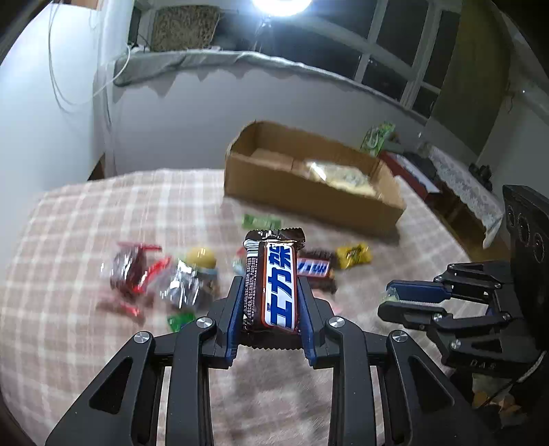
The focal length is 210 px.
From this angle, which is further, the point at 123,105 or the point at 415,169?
the point at 415,169

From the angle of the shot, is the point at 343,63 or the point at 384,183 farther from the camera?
the point at 343,63

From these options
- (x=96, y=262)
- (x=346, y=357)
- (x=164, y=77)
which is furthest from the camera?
(x=164, y=77)

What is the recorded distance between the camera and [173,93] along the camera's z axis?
514 millimetres

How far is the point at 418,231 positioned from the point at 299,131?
0.966 feet

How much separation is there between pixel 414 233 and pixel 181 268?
37.8cm

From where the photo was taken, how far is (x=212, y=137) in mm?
676

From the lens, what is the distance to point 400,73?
4.261 feet

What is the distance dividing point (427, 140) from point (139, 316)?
57.73 inches

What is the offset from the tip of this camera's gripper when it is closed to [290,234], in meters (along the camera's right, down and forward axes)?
(0.014, -0.031, 0.013)

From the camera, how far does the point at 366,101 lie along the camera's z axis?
73.3 centimetres

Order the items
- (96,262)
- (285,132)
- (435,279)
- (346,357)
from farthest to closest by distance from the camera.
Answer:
(285,132) → (96,262) → (435,279) → (346,357)

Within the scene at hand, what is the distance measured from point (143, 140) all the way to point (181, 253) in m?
0.61

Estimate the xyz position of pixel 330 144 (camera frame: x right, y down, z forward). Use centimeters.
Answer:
(11.4, -15.9, 36.7)

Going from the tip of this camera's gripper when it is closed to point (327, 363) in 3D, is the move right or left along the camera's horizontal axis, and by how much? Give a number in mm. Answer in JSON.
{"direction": "right", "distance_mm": 22}

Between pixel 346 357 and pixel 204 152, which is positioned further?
pixel 204 152

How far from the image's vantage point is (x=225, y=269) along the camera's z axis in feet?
0.68

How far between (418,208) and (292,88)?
0.57 metres

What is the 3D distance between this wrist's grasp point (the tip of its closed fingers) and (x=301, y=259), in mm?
86

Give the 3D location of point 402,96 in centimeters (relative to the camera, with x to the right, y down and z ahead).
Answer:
(133.7, -133.4, 152.1)

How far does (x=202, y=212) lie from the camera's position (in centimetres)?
25.4

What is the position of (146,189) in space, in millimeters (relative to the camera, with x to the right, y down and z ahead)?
(-177, -55, 261)

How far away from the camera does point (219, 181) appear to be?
30.7 centimetres

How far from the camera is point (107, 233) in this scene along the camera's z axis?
19.8 cm

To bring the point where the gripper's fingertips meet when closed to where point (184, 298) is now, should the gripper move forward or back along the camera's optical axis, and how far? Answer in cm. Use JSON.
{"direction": "forward", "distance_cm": 2.6}

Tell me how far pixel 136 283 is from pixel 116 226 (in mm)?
99

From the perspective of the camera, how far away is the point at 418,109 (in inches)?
61.06
